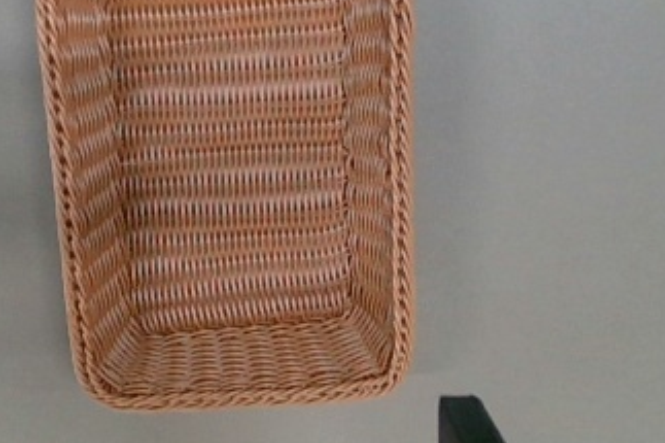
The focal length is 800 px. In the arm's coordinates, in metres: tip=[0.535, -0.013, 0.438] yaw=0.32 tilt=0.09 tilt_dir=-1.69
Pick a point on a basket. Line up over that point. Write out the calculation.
Basket: pixel (227, 77)
Spot straight below the gripper: (259, 90)
Offset right in the picture ≈ -0.023 m
Offset up in the picture ≈ 0.011 m
Picture right, in the arm's axes = (cos(yaw), sin(yaw)) = (cos(0.32), sin(0.32)) = (0.949, 0.315)
Picture up, in the arm's axes = (-sin(yaw), cos(yaw)) = (-0.315, 0.949)
Move = offset right * picture right + offset up * picture up = -0.023 * (0.949, 0.315) + 0.011 * (-0.315, 0.949) = (-0.025, 0.003) m
Target = tip + move = (0.535, -0.013) + (-0.025, 0.003) = (0.510, -0.010) m
Distance to move = sqrt((-0.025)^2 + 0.003^2) = 0.025 m
Lined up before the move (within 0.02 m)? 0.025 >= 0.02, so no
